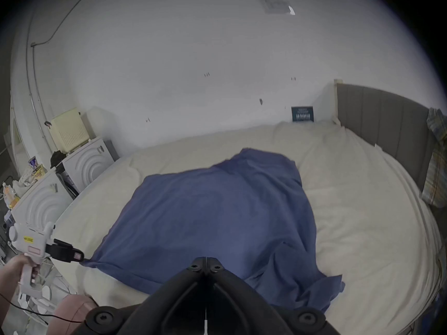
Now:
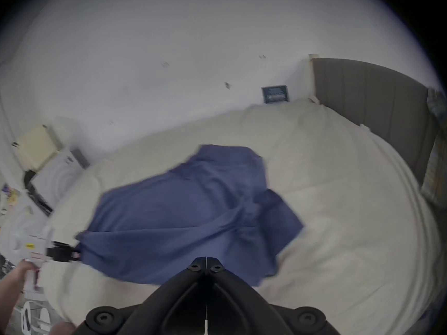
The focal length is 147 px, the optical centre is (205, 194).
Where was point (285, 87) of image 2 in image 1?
[311, 108]
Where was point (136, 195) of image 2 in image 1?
[181, 182]
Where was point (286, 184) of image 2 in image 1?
[314, 183]
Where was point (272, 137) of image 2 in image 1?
[301, 149]
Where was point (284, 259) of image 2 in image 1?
[315, 233]
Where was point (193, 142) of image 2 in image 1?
[232, 147]
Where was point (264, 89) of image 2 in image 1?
[293, 108]
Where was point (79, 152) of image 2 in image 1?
[111, 144]
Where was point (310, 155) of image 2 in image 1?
[331, 165]
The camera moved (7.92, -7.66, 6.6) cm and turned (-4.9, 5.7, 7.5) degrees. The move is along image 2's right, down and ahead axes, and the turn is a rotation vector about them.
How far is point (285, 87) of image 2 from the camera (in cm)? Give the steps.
In image 1: (311, 108)
Lens distortion: too large to triangulate
Estimated depth: about 70.9 cm
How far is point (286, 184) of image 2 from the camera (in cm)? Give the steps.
In image 1: (314, 183)
Lens distortion: too large to triangulate
Estimated depth: about 30.1 cm
